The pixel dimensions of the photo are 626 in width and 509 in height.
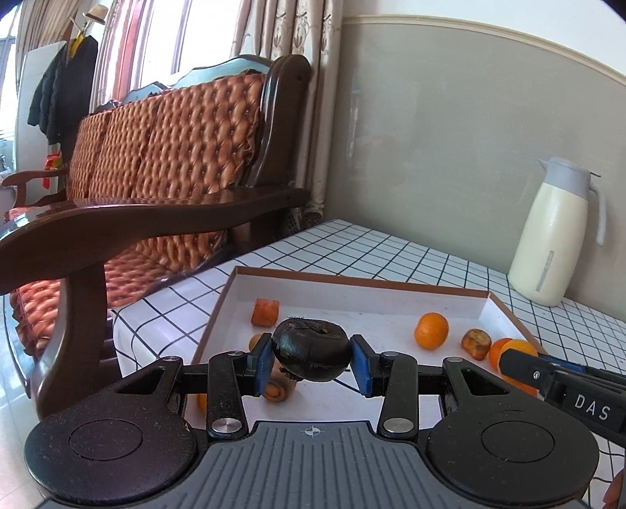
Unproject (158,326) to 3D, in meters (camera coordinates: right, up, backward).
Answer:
(-0.162, -0.060, -0.274)

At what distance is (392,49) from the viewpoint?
54.0 cm

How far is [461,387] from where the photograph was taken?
0.240ft

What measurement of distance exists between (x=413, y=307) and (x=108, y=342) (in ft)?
1.457

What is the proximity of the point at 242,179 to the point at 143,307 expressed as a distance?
15.71 inches

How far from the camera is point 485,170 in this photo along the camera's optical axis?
0.533 meters

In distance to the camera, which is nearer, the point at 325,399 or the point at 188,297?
the point at 325,399

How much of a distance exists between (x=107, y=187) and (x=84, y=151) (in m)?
0.542

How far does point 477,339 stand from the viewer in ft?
0.919

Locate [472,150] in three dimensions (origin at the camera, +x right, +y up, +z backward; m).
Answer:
(0.354, 0.263, -0.534)

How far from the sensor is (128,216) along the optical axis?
1.022 feet

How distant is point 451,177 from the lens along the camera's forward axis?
579 mm

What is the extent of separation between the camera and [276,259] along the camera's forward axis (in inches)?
18.13

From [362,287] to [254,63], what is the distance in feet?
2.159

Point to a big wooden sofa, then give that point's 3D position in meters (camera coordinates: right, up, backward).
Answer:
(164, 164), at (-0.423, 0.303, -0.720)

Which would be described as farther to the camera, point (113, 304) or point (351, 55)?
point (351, 55)

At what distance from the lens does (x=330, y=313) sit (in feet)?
1.097

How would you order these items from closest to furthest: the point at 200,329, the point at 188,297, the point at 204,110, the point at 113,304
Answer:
the point at 200,329, the point at 188,297, the point at 113,304, the point at 204,110
